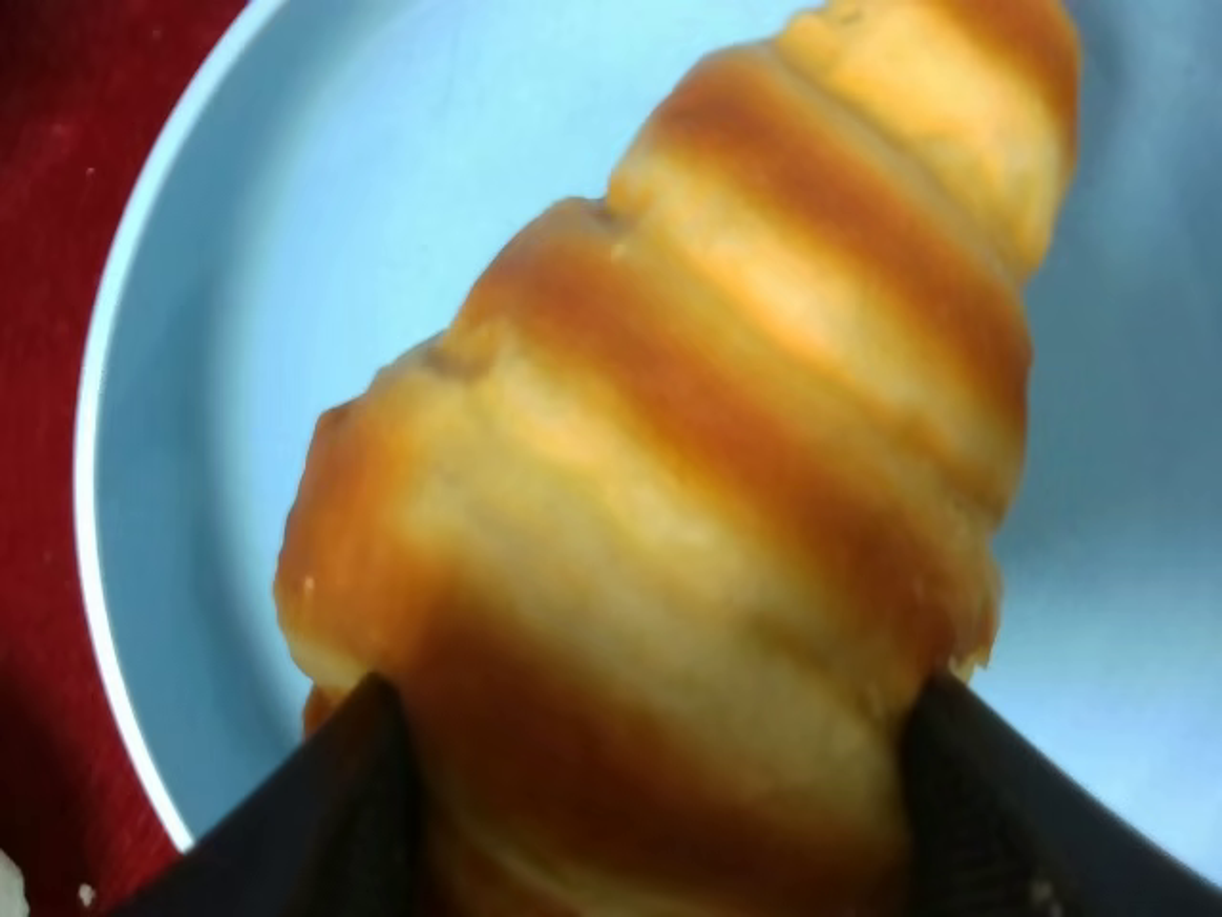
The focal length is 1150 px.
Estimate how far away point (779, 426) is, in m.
0.102
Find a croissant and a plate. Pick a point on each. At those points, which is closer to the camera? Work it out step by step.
Croissant: at (652, 530), depth ≈ 9.8 cm
Plate: at (354, 151), depth ≈ 18.2 cm
Depths: 9.8 < 18.2
Closer to the camera: croissant
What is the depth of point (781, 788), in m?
0.096
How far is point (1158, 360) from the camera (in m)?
0.191
